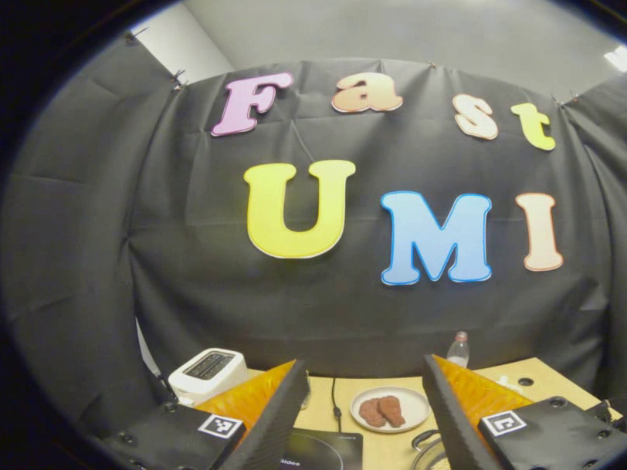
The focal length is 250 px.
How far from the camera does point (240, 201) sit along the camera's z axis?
0.74 m

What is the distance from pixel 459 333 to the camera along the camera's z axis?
535mm

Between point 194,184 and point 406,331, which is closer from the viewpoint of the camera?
point 406,331

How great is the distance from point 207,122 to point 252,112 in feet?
0.61

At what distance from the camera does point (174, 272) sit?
753 mm

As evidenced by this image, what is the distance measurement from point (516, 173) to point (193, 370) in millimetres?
1151

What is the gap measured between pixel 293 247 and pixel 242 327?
34.3 centimetres

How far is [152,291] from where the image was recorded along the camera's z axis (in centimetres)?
76.3

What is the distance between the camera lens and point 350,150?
0.71 m

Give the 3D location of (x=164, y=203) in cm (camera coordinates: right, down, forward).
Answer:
(-55.2, -13.8, 77.6)

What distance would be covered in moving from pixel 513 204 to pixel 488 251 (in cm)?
20.8

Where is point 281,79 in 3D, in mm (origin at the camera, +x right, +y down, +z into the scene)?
(-159, -687, 775)

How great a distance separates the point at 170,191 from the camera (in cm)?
77.9

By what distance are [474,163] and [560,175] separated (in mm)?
408

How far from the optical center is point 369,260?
0.67 meters

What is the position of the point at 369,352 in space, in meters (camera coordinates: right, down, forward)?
(0.159, 0.409, 0.662)

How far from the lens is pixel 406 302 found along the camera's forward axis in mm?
642

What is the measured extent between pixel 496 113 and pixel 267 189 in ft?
2.87

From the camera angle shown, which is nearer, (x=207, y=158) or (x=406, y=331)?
(x=406, y=331)

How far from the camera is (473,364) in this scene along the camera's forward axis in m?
0.58
